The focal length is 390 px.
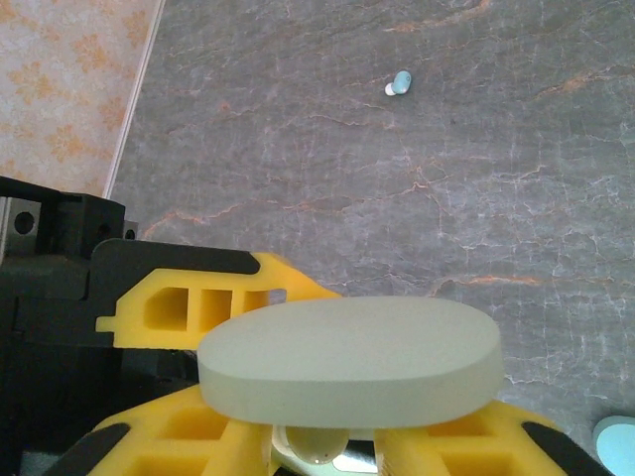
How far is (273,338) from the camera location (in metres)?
0.077

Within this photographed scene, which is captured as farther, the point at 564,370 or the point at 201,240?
the point at 201,240

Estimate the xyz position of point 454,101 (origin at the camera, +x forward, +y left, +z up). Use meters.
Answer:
(0.362, -0.125, 0.125)

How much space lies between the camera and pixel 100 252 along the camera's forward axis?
8.9 cm

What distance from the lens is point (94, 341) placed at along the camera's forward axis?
0.089m

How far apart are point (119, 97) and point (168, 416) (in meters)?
0.705

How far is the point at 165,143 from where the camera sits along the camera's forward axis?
54.1 cm

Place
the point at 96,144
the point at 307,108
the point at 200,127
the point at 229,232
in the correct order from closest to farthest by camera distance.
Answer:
the point at 307,108 → the point at 229,232 → the point at 200,127 → the point at 96,144

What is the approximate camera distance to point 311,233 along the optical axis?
16.69 inches

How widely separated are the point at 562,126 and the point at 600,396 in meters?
0.217

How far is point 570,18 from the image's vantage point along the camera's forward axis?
323 millimetres

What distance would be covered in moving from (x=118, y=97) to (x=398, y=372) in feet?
2.374

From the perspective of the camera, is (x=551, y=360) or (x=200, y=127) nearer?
(x=551, y=360)

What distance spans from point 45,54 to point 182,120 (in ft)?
0.721

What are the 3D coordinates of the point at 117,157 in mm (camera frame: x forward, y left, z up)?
(596, 315, 120)

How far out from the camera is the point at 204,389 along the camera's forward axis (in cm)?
7.0

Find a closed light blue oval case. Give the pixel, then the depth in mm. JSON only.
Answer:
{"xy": [617, 436], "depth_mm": 274}

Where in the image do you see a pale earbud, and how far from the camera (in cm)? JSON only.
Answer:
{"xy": [310, 444], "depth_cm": 8.5}

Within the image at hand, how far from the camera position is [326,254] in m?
0.413
